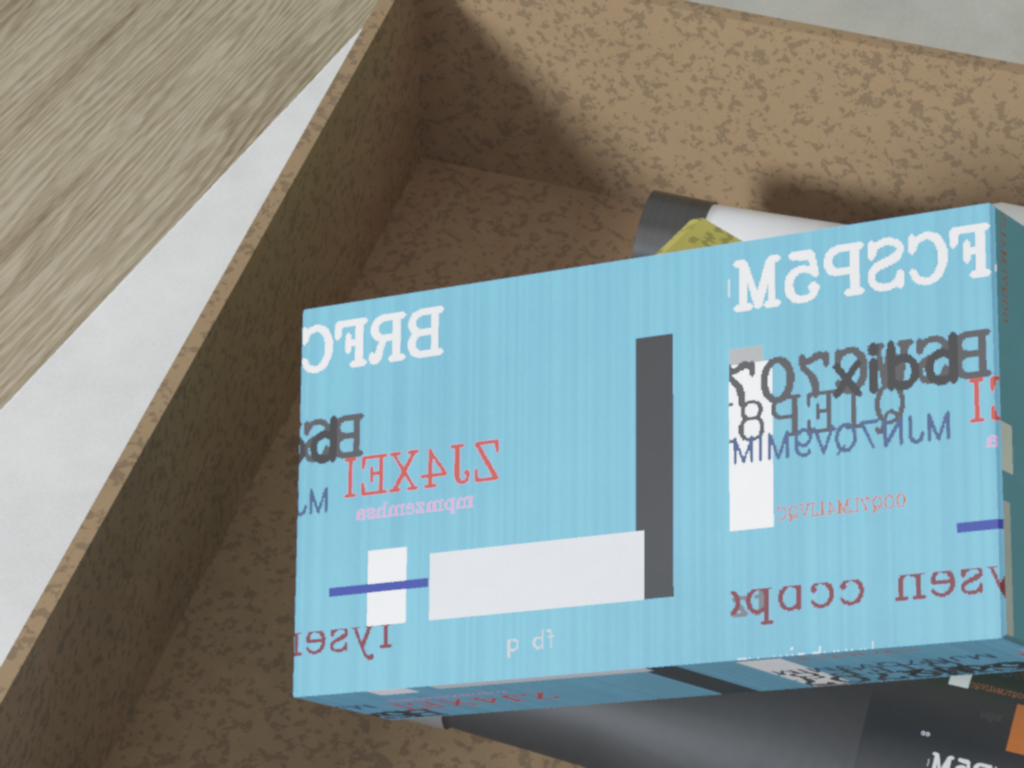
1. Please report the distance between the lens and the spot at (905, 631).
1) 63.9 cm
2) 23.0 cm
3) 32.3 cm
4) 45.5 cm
1
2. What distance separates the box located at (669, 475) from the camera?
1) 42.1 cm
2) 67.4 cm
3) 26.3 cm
2
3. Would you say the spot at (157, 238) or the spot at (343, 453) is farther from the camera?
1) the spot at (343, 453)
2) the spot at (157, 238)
2
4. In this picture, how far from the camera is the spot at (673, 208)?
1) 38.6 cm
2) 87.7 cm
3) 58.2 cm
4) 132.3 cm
2
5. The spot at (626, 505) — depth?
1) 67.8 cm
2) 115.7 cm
1
